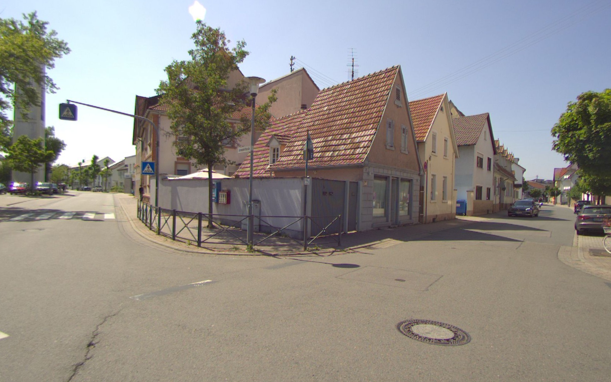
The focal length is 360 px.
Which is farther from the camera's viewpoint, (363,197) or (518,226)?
(518,226)

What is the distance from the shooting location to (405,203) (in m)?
20.0

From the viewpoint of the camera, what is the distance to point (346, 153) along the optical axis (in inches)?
635

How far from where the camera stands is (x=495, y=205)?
4312cm

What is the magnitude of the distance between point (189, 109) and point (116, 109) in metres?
9.67

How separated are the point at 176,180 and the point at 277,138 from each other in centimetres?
614

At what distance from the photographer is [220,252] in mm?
9425

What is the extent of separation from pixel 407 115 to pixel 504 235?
7372 millimetres

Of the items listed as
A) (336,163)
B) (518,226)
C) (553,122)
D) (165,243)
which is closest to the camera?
(165,243)

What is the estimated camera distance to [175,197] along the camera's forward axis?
66.1ft

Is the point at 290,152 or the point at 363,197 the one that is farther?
the point at 290,152

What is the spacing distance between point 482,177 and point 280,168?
2410cm

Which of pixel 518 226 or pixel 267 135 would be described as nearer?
pixel 518 226

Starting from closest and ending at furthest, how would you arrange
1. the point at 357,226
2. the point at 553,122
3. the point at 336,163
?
the point at 553,122
the point at 357,226
the point at 336,163

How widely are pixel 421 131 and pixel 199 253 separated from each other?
1603 cm

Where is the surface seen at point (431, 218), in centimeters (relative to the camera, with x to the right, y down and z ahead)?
(778, 160, 2273)

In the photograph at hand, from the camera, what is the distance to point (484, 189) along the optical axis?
37.5 meters

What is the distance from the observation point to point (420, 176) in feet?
69.4

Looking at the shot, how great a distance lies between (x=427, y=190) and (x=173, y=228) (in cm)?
1544

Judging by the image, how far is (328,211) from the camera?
44.3ft

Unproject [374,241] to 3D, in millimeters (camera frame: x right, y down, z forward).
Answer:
(2406, 1686, 12750)

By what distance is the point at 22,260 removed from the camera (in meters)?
7.39

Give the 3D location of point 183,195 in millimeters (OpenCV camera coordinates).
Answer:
(-6533, 212, 19333)
